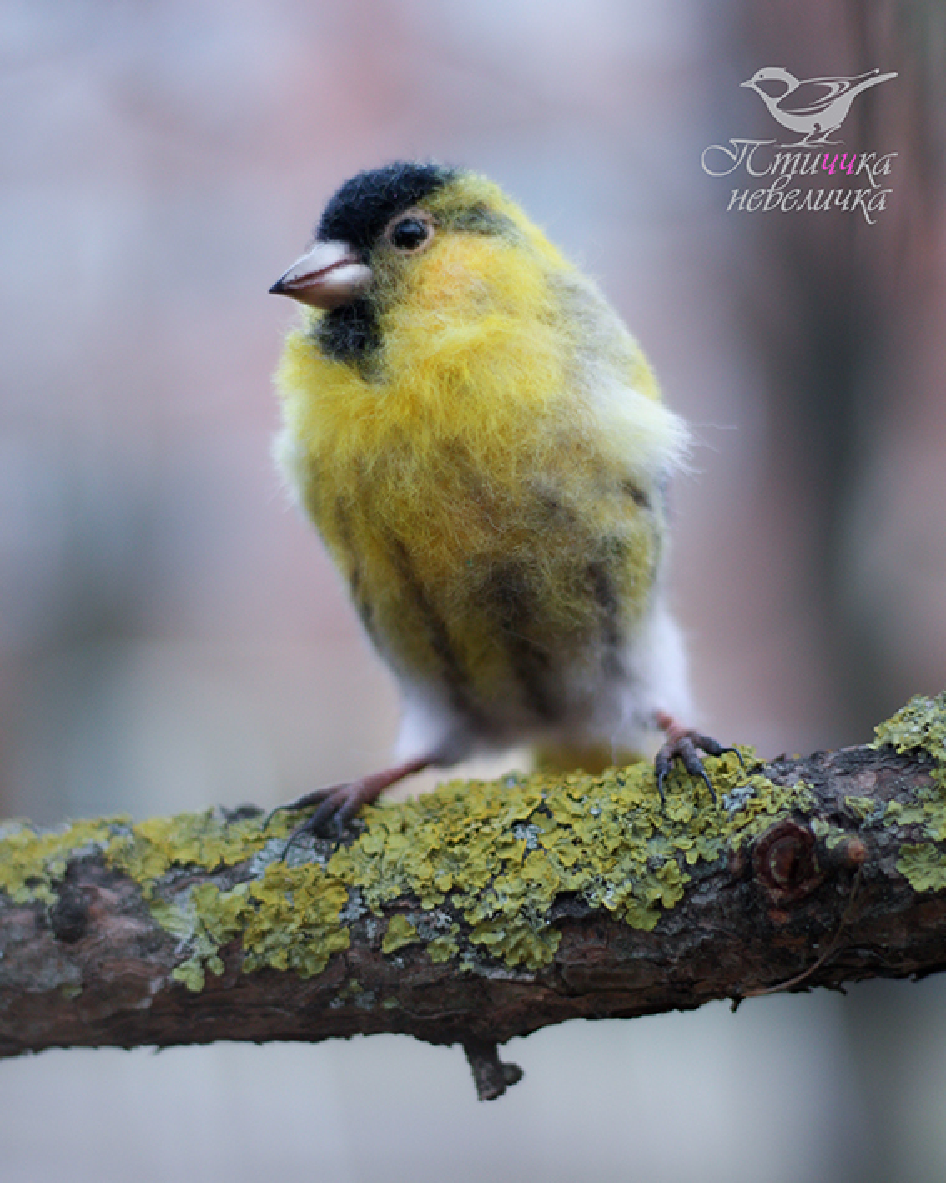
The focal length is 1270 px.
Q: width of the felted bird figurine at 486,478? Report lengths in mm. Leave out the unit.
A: 54
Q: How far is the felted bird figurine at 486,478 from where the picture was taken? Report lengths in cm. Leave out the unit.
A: 17.6
